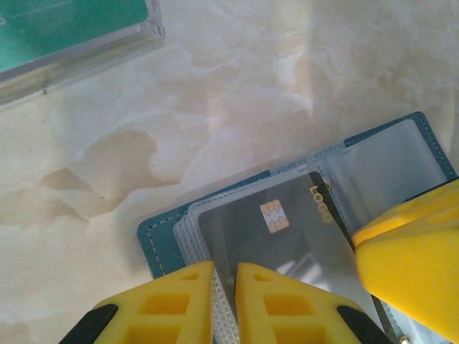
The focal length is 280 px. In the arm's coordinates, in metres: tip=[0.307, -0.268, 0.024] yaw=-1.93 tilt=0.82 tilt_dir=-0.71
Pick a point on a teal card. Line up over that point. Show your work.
Teal card: pixel (64, 18)
Where the gripper would land: (225, 277)
Offset right in the picture ≈ -0.061 m
Offset up in the picture ≈ 0.082 m
Picture right, in the arm's axes = (cos(yaw), sin(yaw)) = (cos(-1.93), sin(-1.93)) = (-0.352, -0.936)
Picture up, in the arm's axes = (-sin(yaw), cos(yaw)) = (0.936, -0.352)
Move = offset right × picture right + offset up × picture up = -0.061 × (-0.352, -0.936) + 0.082 × (0.936, -0.352) = (0.098, 0.028) m
Goal = tip + move = (0.307, -0.268) + (0.098, 0.028) = (0.405, -0.240) m
Length of the move = √(0.098² + 0.028²) = 0.102 m
Lined up before moving (within 0.02 m)? 0.102 ≥ 0.02, so no
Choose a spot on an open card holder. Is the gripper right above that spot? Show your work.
Open card holder: pixel (159, 240)
Where the gripper would land: (225, 277)
Offset right in the picture ≈ -0.023 m
Offset up in the picture ≈ 0.012 m
Picture right, in the arm's axes = (cos(yaw), sin(yaw)) = (cos(-1.93), sin(-1.93)) = (-0.352, -0.936)
Picture up, in the arm's axes = (-sin(yaw), cos(yaw)) = (0.936, -0.352)
Move = offset right × picture right + offset up × picture up = -0.023 × (-0.352, -0.936) + 0.012 × (0.936, -0.352) = (0.019, 0.017) m
Goal = tip + move = (0.307, -0.268) + (0.019, 0.017) = (0.326, -0.251) m
Length of the move = √(0.019² + 0.017²) = 0.025 m
Lined up (within 0.02 m)? 0.025 ≥ 0.02, so no
